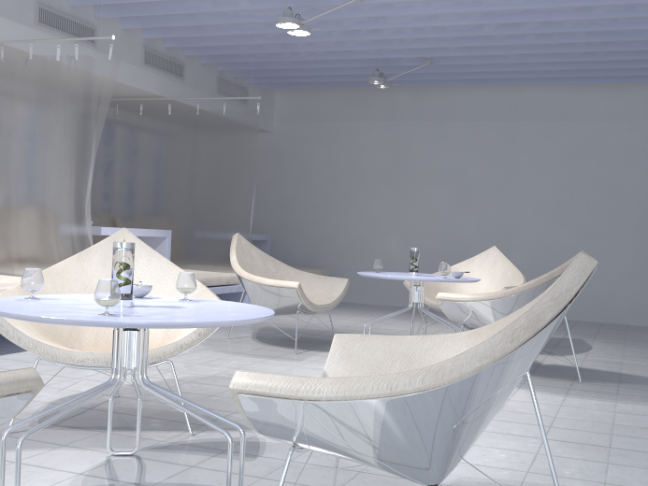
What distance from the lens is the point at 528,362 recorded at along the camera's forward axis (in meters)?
1.86

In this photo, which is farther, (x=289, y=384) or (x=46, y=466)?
(x=46, y=466)

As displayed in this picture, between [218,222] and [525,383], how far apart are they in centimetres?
374

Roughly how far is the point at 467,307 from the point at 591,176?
15.4 feet

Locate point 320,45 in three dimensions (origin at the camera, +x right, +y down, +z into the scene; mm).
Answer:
(-34, -1802, 7598)

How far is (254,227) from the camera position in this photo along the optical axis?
10244 mm

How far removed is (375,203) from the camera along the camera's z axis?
31.8 ft

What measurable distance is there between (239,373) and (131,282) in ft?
2.47

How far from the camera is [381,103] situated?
968 centimetres

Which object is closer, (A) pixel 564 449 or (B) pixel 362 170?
(A) pixel 564 449

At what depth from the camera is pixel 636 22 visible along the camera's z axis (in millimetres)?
6313

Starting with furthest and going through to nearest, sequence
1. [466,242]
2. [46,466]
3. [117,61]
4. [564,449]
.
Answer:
[466,242]
[117,61]
[564,449]
[46,466]

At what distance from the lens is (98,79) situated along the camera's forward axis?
5402mm

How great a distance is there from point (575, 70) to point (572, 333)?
8.52 ft

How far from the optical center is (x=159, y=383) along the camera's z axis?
160 inches

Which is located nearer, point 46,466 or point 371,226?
point 46,466

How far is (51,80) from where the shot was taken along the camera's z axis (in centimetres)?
553

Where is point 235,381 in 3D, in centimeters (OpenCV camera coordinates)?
(-19, 29, 174)

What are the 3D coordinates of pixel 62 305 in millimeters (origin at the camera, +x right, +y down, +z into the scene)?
(-739, 176, 2339)

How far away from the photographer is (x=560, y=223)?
8953 millimetres

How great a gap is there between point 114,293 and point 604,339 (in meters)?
5.83

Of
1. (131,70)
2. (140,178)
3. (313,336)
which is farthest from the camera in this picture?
(140,178)

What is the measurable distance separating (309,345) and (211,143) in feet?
8.41
